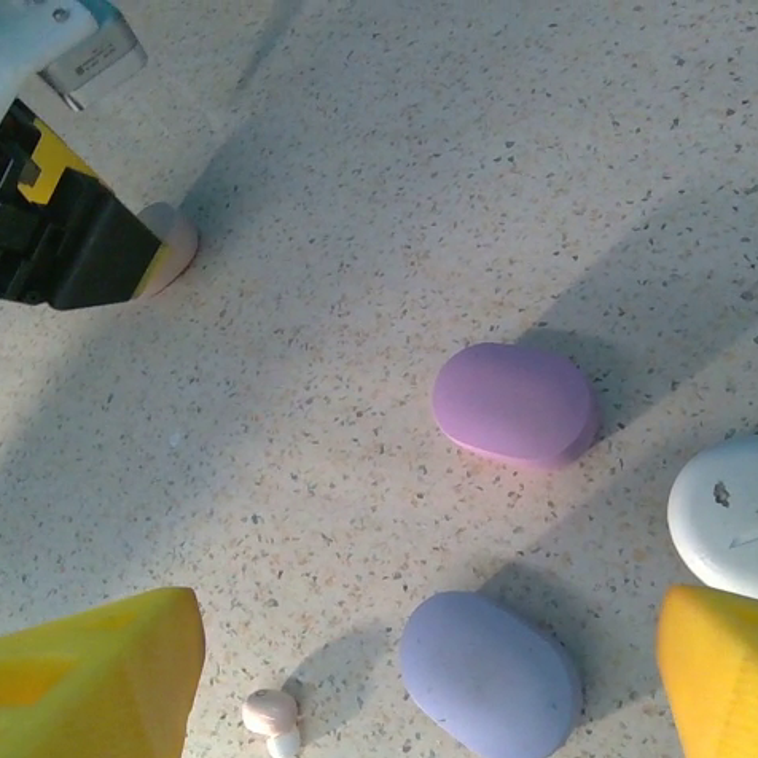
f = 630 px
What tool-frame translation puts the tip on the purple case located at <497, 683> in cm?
2.2 right; 8.9 down; 6.0 forward
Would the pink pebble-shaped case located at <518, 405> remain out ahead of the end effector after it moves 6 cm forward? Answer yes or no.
yes
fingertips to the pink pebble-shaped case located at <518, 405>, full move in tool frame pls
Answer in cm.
3.2 right; 2.8 down; 12.2 forward
